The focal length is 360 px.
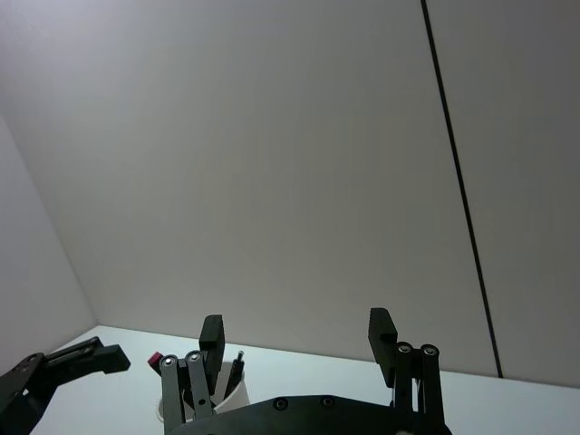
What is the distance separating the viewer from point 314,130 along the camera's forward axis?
0.417 meters

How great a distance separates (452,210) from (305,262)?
0.678 feet

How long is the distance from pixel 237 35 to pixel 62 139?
0.499 meters

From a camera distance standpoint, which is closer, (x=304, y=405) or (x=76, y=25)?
(x=304, y=405)

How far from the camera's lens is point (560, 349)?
351 millimetres

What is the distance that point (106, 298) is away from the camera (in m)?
0.889

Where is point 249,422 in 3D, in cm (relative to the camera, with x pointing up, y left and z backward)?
(-6.1, 1.1, -10.5)

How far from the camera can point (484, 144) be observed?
12.80 inches

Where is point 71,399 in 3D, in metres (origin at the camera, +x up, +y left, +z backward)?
(-0.318, 0.379, -0.619)

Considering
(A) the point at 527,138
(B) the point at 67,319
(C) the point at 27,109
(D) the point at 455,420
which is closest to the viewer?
(A) the point at 527,138

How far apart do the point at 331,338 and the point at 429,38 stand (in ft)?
1.300

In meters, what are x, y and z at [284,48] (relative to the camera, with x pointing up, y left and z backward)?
(0.191, 0.004, -0.401)

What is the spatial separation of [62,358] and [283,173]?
1.008 ft

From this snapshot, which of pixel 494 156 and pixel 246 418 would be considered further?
pixel 494 156

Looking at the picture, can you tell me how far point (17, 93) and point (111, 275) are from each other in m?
0.439

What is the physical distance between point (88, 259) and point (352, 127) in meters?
0.760

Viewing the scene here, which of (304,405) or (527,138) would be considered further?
(527,138)

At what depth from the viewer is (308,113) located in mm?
413

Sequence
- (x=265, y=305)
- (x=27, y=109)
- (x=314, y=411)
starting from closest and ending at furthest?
(x=314, y=411) → (x=265, y=305) → (x=27, y=109)

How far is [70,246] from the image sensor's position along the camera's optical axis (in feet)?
2.928

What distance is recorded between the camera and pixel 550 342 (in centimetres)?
35.3

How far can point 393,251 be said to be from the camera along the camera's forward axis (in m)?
0.415

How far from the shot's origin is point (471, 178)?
341 millimetres
